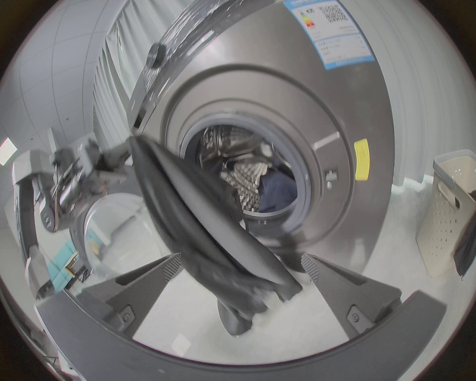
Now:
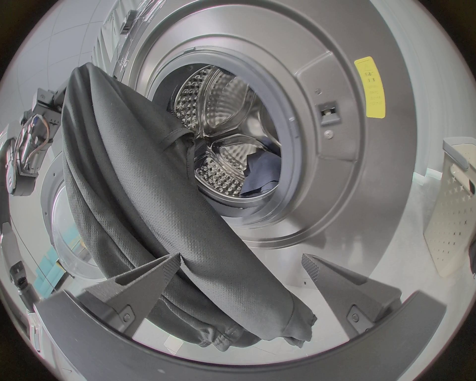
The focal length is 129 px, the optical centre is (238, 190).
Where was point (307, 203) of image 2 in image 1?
[313, 223]
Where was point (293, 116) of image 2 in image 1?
[307, 173]
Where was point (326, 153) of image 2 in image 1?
[327, 195]
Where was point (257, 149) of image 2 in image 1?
[269, 168]
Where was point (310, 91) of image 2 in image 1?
[320, 159]
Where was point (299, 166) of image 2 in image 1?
[308, 202]
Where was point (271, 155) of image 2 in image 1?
[283, 176]
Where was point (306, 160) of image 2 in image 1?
[313, 199]
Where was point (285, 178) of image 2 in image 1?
[298, 209]
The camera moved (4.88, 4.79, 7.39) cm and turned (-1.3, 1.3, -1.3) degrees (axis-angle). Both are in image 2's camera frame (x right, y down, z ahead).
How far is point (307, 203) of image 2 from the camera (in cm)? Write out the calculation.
In image 1: (313, 223)
Lens distortion: too large to triangulate
Estimated depth ≈ 16.5 cm
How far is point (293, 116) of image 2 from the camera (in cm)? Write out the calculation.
In image 1: (307, 173)
Lens distortion: too large to triangulate
Estimated depth ≈ 11.3 cm
